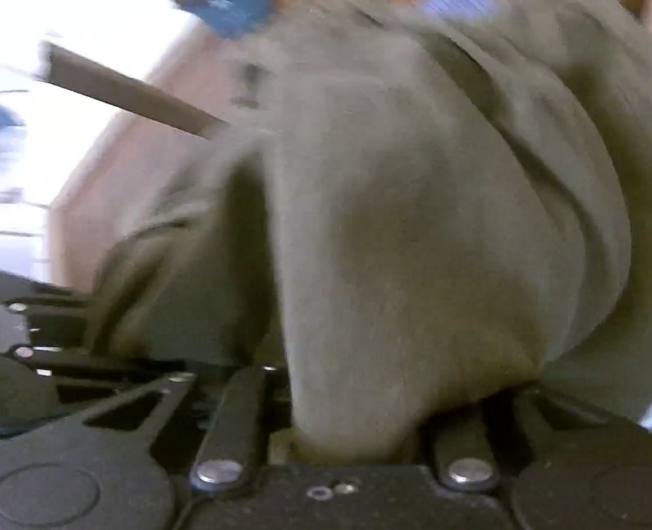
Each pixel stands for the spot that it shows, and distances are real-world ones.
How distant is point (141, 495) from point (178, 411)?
0.025m

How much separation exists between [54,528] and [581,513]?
0.238ft

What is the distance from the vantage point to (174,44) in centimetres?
122.2

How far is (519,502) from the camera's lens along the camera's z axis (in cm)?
4.9

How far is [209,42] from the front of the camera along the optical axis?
1.155m

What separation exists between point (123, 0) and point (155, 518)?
142.4 cm

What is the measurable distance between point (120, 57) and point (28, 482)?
1.474 meters

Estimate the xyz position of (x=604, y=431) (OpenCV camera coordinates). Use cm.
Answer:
(5.0, 3.1, 6.1)

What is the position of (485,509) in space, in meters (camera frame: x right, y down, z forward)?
(0.022, 0.035, 0.050)

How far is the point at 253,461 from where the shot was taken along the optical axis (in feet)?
0.205

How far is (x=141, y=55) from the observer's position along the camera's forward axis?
1199 mm

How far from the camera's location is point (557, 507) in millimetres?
46

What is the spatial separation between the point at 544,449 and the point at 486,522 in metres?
0.019

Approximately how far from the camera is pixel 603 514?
0.139 ft

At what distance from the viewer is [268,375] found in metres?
0.091

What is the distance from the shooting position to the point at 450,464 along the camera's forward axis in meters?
0.061

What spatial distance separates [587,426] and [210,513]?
70 mm

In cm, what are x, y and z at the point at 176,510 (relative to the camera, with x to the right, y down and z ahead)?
(-2.2, 3.5, 5.1)
